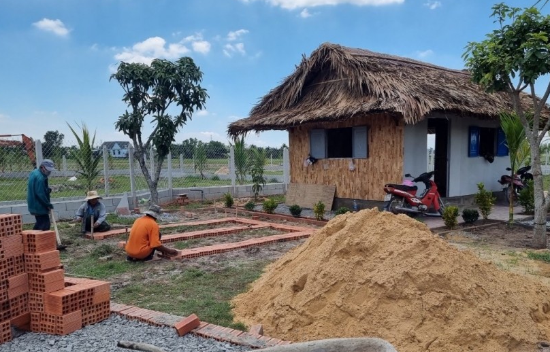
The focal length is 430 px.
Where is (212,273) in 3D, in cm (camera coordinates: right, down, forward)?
(-87, 137, 611)

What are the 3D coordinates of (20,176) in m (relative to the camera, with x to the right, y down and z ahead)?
(-7.31, 0.01, 12.85)

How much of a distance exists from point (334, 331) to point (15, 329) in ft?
10.1

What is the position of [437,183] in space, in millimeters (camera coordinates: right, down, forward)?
(4946, 217, 12878)

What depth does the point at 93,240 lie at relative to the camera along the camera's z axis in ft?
28.0

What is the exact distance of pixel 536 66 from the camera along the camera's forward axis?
6.38 meters

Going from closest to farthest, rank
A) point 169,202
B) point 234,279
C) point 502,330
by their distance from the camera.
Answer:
1. point 502,330
2. point 234,279
3. point 169,202

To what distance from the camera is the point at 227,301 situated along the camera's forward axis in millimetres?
4918

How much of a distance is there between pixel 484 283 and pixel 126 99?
10619 mm

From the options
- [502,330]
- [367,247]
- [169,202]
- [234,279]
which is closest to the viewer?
[502,330]

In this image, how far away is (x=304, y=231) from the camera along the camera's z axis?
916 centimetres

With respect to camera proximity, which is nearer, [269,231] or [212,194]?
[269,231]

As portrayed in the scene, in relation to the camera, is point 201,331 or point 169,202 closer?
point 201,331

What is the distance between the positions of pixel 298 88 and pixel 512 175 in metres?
6.44

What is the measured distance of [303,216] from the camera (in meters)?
11.2

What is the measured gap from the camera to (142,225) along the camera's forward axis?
6.69m

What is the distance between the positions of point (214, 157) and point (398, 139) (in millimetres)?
8159

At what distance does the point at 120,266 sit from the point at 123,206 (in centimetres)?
563

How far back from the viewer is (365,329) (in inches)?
148

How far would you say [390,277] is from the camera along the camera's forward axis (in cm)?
399

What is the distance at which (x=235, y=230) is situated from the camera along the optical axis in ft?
31.0

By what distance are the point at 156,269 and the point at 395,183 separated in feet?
20.2

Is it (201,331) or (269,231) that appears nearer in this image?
(201,331)
